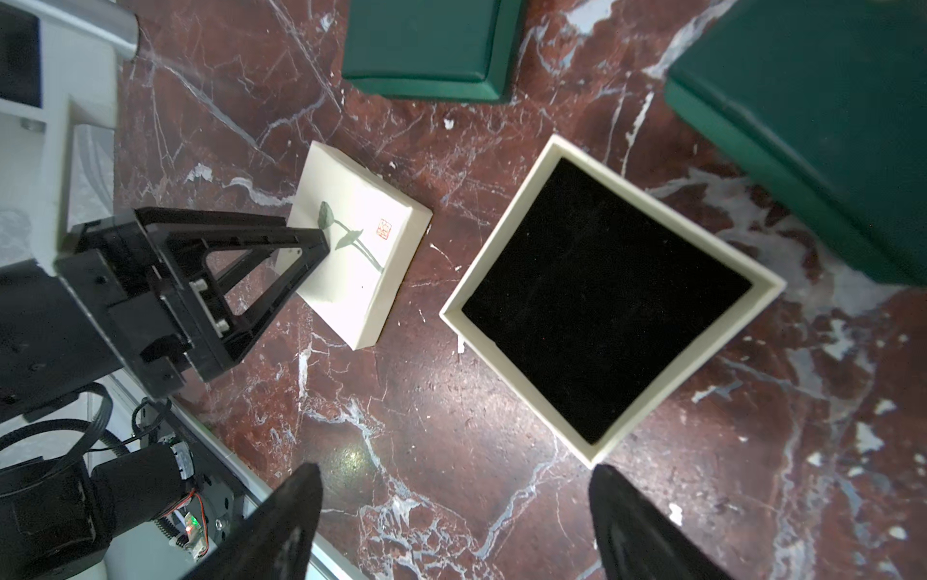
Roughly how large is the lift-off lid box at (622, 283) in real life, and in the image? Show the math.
Actual size ≈ 9.0 cm
Edges: (538, 416), (670, 208)
Size in the image = √((670 − 538)² + (416 − 208)²) = 246 px
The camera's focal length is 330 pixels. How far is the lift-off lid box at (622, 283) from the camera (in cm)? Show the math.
Depth = focal length × actual size ÷ size in the image = 330 × 9.0 ÷ 246 = 12.1 cm
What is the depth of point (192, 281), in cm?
14.3
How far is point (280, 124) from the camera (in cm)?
24.8
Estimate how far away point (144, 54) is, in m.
0.351
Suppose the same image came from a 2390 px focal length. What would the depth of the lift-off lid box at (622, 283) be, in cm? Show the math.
Depth = focal length × actual size ÷ size in the image = 2390 × 9.0 ÷ 246 = 87.4 cm
